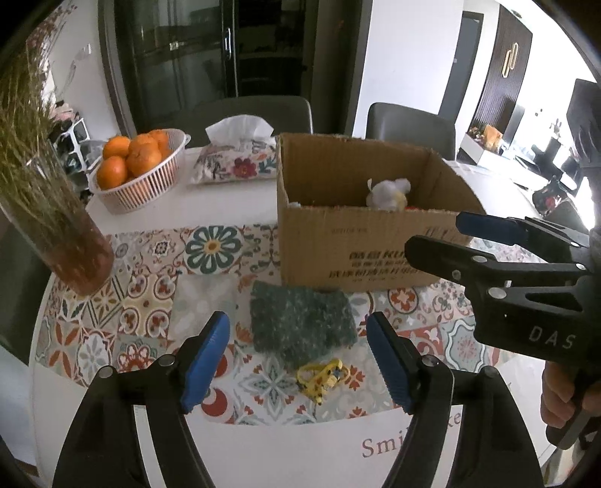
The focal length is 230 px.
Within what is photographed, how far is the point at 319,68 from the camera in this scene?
1.11m

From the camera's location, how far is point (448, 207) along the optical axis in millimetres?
264

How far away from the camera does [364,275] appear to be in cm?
26.0

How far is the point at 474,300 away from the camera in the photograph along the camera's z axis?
0.221ft

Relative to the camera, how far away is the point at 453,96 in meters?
1.90

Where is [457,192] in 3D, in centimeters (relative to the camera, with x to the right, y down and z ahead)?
(20.9, -8.3, 24.2)

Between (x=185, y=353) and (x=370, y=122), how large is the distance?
26.95 inches

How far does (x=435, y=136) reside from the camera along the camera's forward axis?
589mm

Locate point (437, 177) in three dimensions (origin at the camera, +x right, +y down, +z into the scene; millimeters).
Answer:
(202, -113, 278)

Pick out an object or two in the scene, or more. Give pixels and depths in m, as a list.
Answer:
- cardboard box (349,247): 0.215 m
- white plush (389,191): 0.286 m
- floral tissue box (237,157): 0.397 m
- small yellow toy (324,379): 0.214 m

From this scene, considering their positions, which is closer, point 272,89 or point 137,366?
point 137,366

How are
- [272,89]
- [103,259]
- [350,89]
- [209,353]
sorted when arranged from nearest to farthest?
1. [209,353]
2. [103,259]
3. [350,89]
4. [272,89]

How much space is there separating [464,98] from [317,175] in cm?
298.2

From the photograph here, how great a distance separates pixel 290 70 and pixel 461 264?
1588 millimetres

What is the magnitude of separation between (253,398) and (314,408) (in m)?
0.07

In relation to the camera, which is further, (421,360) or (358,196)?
(358,196)

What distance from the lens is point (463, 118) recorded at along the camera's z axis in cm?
186.1

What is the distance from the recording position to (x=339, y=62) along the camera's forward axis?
3.482ft
